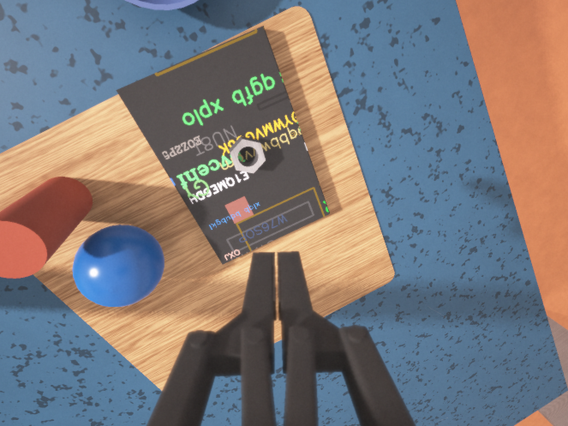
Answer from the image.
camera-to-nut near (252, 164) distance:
25.2 centimetres.
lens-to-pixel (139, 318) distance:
31.4 centimetres.
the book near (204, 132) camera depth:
24.2 centimetres.
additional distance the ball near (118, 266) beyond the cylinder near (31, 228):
4.5 centimetres.
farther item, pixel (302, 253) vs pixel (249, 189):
Pixel (302, 253).
